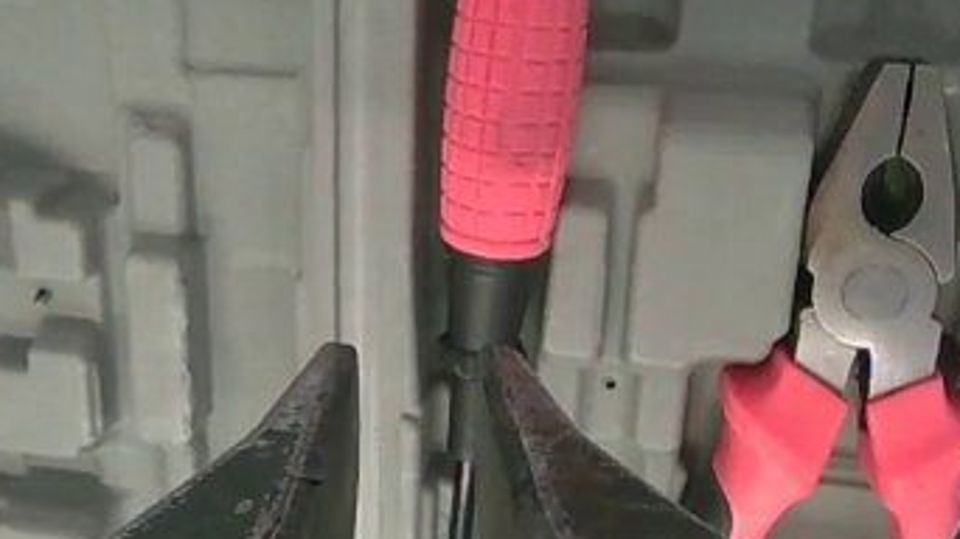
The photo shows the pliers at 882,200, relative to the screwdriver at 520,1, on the right.
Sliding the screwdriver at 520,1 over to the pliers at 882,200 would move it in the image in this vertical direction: down.
